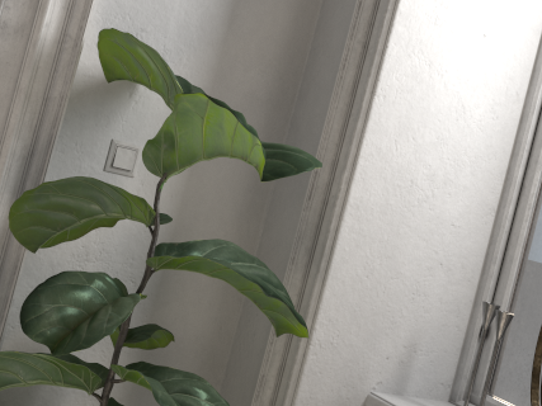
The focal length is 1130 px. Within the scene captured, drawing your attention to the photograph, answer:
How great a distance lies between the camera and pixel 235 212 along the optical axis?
2.96m

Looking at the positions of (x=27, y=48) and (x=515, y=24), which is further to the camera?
(x=515, y=24)

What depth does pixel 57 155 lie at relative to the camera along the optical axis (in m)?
2.72

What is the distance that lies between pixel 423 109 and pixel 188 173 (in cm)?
62

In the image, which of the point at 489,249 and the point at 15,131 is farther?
the point at 489,249

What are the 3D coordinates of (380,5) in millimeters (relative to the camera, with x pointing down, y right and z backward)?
(-481, 266, -2713)

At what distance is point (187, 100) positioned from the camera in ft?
7.49

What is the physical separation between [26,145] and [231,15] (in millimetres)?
612

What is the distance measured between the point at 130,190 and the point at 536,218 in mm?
1025

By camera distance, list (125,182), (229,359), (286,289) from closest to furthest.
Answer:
(286,289) < (125,182) < (229,359)

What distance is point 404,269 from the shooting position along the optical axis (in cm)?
279

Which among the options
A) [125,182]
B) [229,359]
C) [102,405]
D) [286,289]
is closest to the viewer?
[102,405]

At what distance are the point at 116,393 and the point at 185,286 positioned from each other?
32cm

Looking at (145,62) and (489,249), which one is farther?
(489,249)

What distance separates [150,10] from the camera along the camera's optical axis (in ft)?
9.06

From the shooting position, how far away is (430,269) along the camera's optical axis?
2.83 metres

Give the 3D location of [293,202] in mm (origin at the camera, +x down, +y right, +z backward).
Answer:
(-2, 59, -2888)

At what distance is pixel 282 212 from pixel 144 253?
1.20 ft

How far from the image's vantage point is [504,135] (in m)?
2.87

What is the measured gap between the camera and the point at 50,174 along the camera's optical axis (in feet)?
8.90

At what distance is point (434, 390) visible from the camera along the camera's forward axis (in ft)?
9.50

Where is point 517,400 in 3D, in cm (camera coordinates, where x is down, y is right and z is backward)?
(49, 61, -278)

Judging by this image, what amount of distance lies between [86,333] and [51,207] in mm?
458
